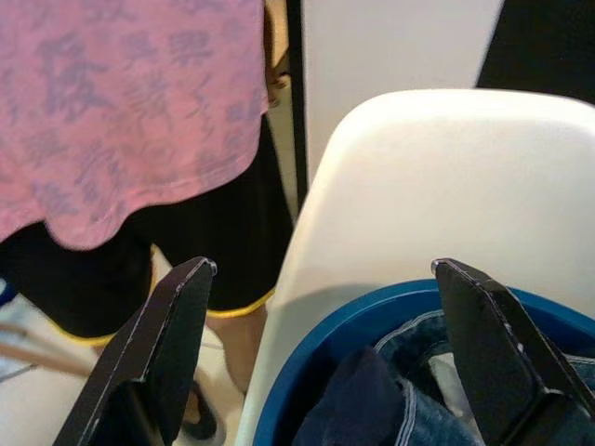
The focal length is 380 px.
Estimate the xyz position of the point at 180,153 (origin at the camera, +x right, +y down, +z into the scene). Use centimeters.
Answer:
(-10.3, -5.8, 32.4)

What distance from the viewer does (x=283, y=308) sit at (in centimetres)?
38.4

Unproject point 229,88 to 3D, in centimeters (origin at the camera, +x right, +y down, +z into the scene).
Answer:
(-5.8, -10.8, 30.8)

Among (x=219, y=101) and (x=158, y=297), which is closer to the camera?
(x=158, y=297)

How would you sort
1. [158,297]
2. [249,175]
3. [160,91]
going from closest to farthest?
[158,297] < [160,91] < [249,175]

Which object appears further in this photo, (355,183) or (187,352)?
(355,183)

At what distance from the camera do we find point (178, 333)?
8.2 cm

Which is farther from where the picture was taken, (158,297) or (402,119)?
(402,119)

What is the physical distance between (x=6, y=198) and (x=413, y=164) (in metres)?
0.334

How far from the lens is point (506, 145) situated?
0.326 metres

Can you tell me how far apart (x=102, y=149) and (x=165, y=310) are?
25.6 cm

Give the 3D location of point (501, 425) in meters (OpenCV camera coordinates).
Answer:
(0.041, 0.042, 0.078)

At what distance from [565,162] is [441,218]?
113 millimetres

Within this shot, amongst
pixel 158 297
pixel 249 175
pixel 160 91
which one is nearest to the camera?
pixel 158 297

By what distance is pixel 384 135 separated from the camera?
1.084ft

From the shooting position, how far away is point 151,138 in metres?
0.306

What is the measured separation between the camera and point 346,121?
1.128 ft

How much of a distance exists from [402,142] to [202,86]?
173 millimetres

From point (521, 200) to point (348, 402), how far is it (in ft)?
0.782

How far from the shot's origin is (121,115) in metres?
0.282

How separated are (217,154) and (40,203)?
14.6cm

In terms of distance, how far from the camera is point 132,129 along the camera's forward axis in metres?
0.294

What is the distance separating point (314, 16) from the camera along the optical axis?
0.759m
